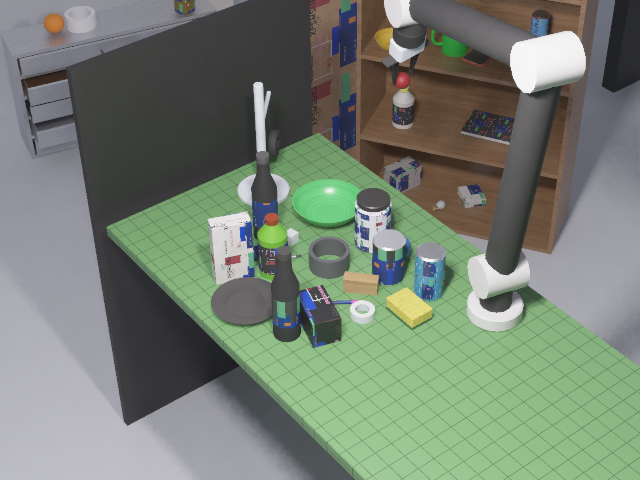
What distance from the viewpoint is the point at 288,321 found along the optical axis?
2.605m

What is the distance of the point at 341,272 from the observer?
9.187 ft

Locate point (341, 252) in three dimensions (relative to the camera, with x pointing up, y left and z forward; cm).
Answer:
(-2.9, -5.0, 284.6)

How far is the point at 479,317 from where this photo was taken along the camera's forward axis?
2.651m

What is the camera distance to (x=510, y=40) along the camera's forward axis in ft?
7.417

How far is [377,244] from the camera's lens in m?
2.722

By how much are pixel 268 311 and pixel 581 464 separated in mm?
750

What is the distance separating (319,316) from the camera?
8.542 ft

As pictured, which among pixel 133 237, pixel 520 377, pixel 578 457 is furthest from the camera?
pixel 133 237

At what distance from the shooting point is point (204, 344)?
11.395 ft

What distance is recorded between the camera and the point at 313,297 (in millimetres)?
2650

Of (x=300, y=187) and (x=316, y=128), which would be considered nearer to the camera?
(x=300, y=187)

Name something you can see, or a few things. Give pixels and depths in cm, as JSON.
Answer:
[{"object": "bottle", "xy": [269, 244], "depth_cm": 273.4}]

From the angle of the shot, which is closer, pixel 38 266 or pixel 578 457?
pixel 578 457

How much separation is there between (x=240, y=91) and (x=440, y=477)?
3.834 feet

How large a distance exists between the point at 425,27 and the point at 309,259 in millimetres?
580

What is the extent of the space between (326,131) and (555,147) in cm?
78.6

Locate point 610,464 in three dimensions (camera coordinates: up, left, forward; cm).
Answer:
(-43.2, -55.8, 237.3)
